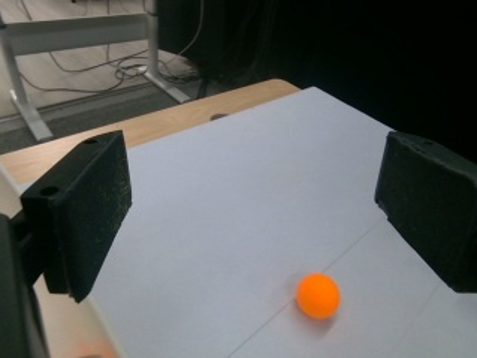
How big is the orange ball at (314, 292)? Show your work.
Actual span ≈ 3.9 cm
Endpoints: (302, 280), (334, 312)
Span in the image = √((334 - 302)² + (312 - 280)²) = 45 px
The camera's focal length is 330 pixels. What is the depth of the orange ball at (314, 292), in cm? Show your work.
Depth = focal length × actual span / span in the image = 330 × 3.9 / 45 = 28.6 cm
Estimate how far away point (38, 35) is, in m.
1.570
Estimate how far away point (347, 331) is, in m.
0.305
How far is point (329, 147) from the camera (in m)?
0.552
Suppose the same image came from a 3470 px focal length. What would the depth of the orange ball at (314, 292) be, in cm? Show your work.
Depth = focal length × actual span / span in the image = 3470 × 3.9 / 45 = 300.7 cm
